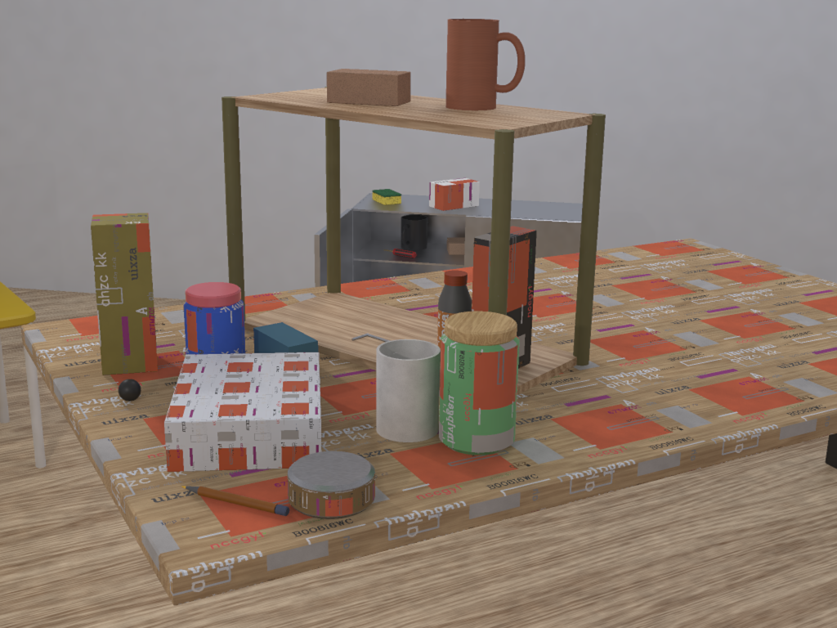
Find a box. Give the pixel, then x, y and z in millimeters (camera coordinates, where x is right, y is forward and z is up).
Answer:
(243, 412), at (-182, 1121, -103)

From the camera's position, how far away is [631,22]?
13.121 feet

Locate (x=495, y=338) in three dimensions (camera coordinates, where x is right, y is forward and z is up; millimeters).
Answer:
(80, 1121, -25)

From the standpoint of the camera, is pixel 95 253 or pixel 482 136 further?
pixel 95 253

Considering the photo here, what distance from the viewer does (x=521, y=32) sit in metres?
4.08

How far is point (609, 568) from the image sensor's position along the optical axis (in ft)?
8.52

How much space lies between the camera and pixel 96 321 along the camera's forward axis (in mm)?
1579

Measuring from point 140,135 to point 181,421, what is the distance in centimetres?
359.8

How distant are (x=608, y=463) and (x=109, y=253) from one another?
65.4 centimetres

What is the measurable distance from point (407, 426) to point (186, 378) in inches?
10.07

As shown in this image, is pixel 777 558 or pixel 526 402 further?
pixel 777 558

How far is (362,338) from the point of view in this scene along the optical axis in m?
1.49

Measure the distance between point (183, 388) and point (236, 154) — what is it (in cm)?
42.0

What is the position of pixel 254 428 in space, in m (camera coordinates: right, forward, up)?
(-0.168, 1.106, -0.117)

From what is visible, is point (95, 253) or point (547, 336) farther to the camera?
point (547, 336)

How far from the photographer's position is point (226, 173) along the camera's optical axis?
1485 mm

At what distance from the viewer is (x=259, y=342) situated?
1414mm

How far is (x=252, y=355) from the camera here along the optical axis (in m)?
1.29
